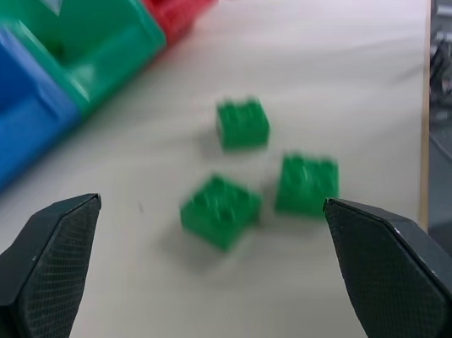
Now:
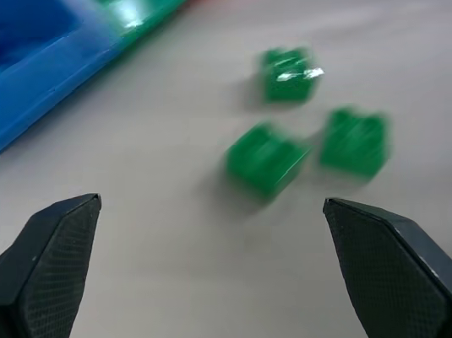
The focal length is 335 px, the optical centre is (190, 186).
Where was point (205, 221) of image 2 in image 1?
[164, 276]
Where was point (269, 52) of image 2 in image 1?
[221, 107]
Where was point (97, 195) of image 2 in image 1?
on the gripper
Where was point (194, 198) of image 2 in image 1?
[153, 253]
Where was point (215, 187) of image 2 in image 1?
[174, 240]
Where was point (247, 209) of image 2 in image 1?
[205, 260]
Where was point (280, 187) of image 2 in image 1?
[237, 235]
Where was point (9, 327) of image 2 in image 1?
on the gripper
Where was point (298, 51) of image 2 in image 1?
[248, 104]
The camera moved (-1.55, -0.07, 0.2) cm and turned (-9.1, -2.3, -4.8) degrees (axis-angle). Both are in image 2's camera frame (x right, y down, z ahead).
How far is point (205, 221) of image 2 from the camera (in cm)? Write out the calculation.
In image 1: (164, 276)
Lens distortion: small
Without the rotation = (164, 276) rotated by (9.1, 2.3, 4.8) degrees = (173, 219)
Parallax in x = 173 - 205 = -32 px
Pixels from centre = 173 - 190 = -17 px
Depth = (focal length * move right - pixels from centre * move ahead) / parallax = (335 * (-1.55) - (-17) * 0.2) / (-32) = (-519.25 - (-3.4)) / (-32) = -515.85 / (-32) = 16.1 cm
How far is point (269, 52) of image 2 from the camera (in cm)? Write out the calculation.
In image 1: (221, 107)
Lens distortion: small
Without the rotation = (221, 107) rotated by (9.1, 2.3, 4.8) degrees = (246, 51)
Parallax in x = 246 - 269 = -23 px
Pixels from centre = 246 - 190 = 56 px
Depth = (focal length * move right - pixels from centre * move ahead) / parallax = (335 * (-1.55) - 56 * 0.2) / (-23) = (-519.25 - 11.2) / (-23) = -530.45 / (-23) = 23.1 cm
